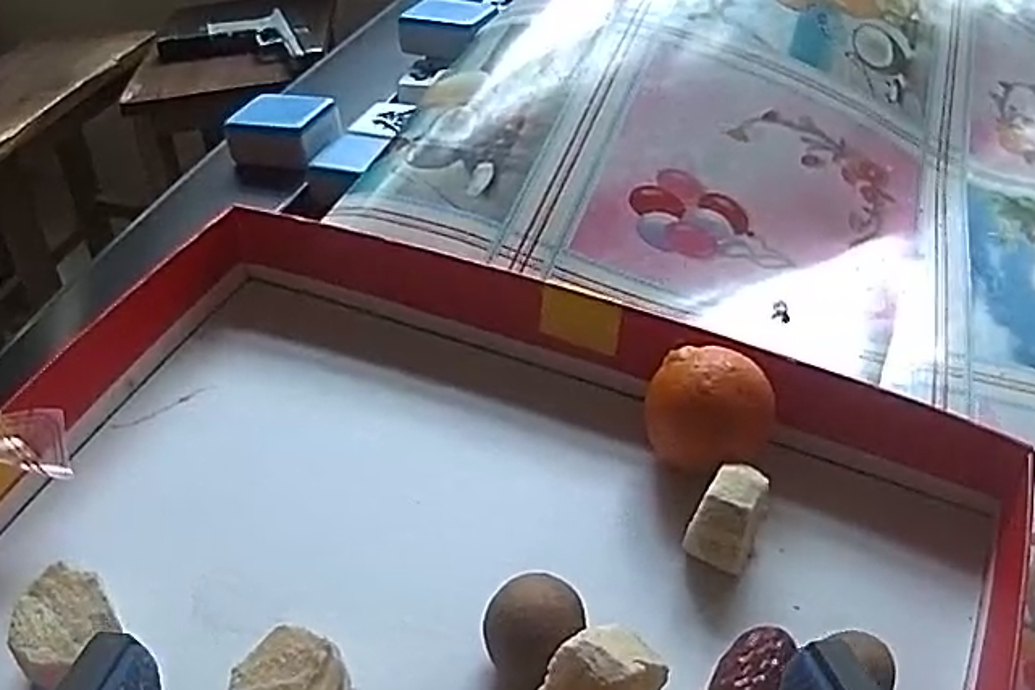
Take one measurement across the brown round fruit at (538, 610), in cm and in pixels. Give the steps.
True size ~ 2.5 cm
Edge pixels: (494, 665), (564, 580)
Apparent size = sqrt((564 - 494)**2 + (665 - 580)**2) = 110 px
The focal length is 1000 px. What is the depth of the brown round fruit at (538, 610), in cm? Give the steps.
Depth = focal length * true size / apparent size = 1000 * 2.5 / 110 = 22.7 cm
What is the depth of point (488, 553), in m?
0.252
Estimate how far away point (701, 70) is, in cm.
39.4
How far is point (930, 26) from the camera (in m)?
0.436
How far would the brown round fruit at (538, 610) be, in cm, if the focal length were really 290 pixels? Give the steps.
Depth = focal length * true size / apparent size = 290 * 2.5 / 110 = 6.6 cm
